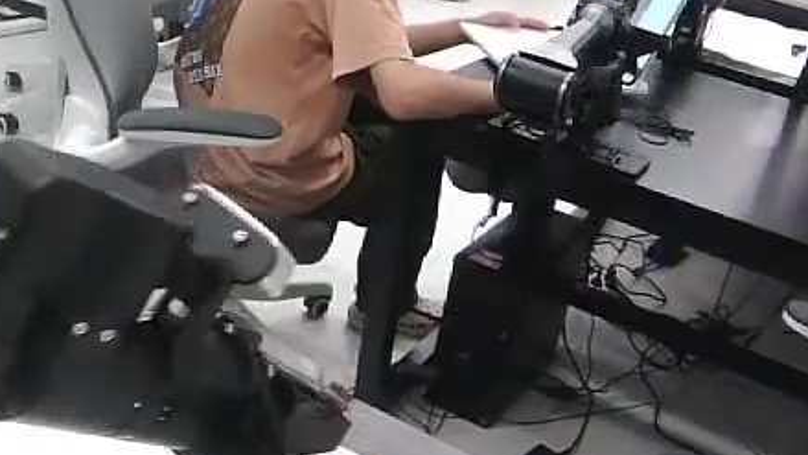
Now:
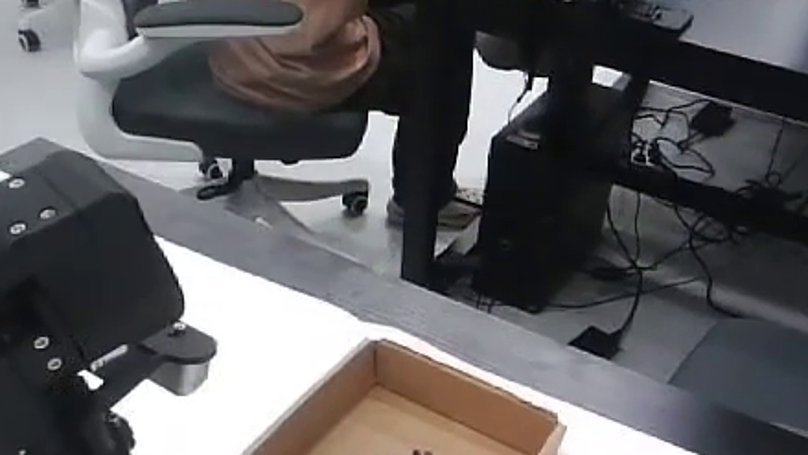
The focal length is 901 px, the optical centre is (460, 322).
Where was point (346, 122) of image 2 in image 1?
[315, 230]
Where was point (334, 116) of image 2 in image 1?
[303, 224]
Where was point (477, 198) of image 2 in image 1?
[437, 309]
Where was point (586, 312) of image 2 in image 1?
[536, 429]
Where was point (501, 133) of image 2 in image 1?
[465, 251]
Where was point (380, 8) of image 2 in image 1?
[357, 125]
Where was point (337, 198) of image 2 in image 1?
[299, 299]
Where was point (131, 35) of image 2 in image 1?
[112, 135]
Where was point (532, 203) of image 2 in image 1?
[490, 321]
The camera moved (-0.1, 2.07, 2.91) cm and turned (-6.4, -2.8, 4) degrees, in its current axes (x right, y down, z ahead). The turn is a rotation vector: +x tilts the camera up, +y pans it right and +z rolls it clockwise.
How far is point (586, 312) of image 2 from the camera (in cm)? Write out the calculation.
Match in image 1: (536, 429)
Lens distortion: small
Without the rotation = (536, 429) rotated by (6.4, 2.8, -4) degrees = (584, 321)
Shift in y = 321 - 312 = 9 px, too small to triangulate
Depth by eye ≈ 193.2 cm
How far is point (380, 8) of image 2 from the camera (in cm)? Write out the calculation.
Match in image 1: (357, 125)
Lens distortion: small
Without the rotation = (357, 125) rotated by (6.4, 2.8, -4) degrees = (382, 24)
Shift in y = 24 - 8 = 16 px
Pixels from centre = 24 - 322 = -298 px
Depth = (focal length * move down - pixels from centre * move ahead) / shift = (901 * 2.07 - (-298) * 2.91) / 16 = (1865.07 - (-867.18)) / 16 = 2732.25 / 16 = 170.8 cm
